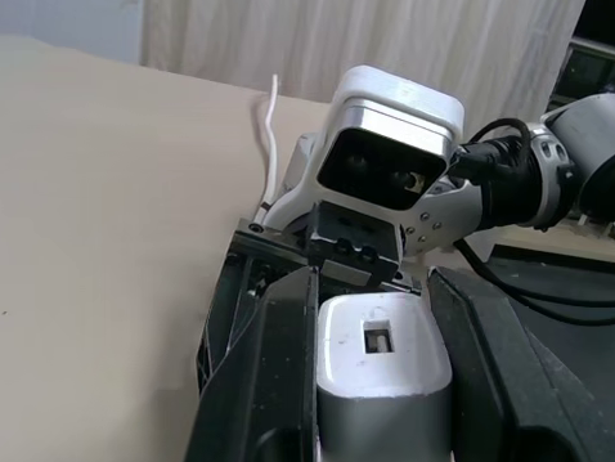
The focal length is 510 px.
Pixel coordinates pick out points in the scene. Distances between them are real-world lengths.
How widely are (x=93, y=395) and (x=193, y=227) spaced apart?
0.142 metres

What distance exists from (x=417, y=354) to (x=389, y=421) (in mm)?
12

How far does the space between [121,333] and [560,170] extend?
0.265 m

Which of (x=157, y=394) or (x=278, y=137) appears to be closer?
(x=157, y=394)

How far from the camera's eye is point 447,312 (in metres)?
0.085

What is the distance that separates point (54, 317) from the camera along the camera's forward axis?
0.216 metres

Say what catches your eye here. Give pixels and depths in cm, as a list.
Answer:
- white charger (381, 400): 7.3 cm

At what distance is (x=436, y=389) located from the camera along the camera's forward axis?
74 millimetres

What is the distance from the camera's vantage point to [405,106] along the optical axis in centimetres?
17.3

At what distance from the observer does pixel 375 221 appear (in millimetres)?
211

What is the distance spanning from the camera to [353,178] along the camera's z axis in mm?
191

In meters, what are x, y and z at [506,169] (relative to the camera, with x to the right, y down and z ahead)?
(0.120, -0.037, 0.301)

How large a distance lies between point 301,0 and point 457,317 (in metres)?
1.297

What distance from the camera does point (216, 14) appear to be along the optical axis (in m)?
1.220

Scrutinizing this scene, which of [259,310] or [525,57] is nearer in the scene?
[259,310]

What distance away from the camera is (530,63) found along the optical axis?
1.459 meters

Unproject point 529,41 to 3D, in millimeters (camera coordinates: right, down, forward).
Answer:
(629, -538, 1416)

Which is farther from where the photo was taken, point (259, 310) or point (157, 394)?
point (157, 394)
